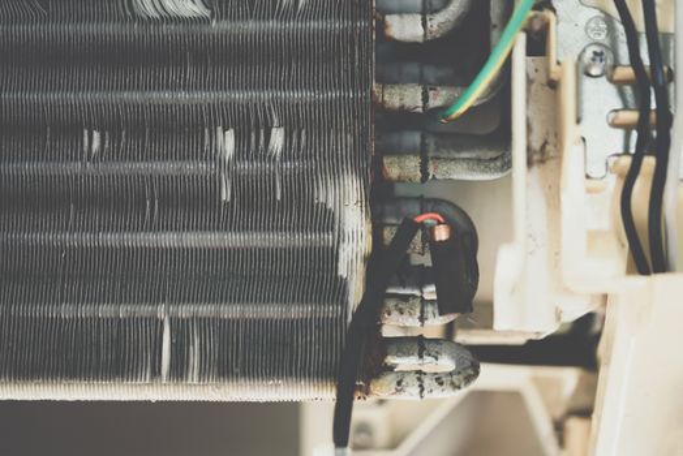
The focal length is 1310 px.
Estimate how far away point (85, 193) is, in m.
0.396
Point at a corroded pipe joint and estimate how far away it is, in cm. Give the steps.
Pixel: (422, 369)
Endpoints: (366, 383), (477, 361)
Apparent size = sqrt((477 - 366)^2 + (383 - 361)^2) = 113 px
Actual size: about 3.4 cm
Distance = focal length * actual size / apparent size = 1310 * 3.4 / 113 = 39.4 cm
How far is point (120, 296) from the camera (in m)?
0.392
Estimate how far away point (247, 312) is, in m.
0.387
